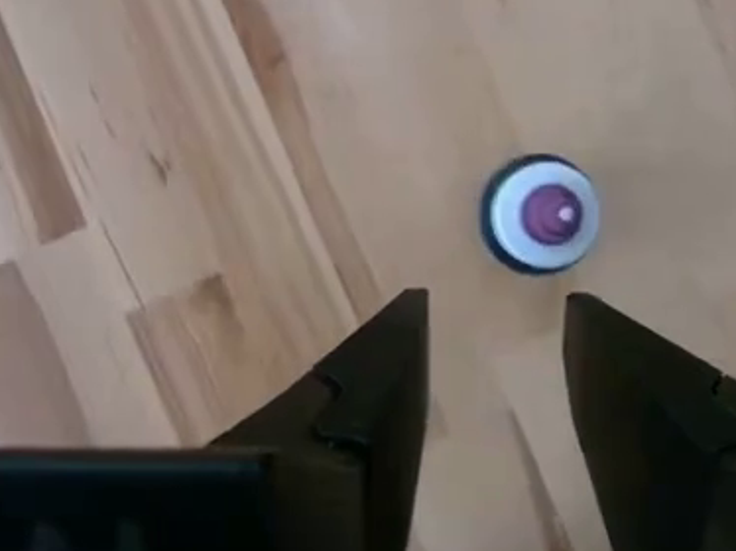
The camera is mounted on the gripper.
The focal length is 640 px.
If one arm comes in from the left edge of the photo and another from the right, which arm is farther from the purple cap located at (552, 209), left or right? left
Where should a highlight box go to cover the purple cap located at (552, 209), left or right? right
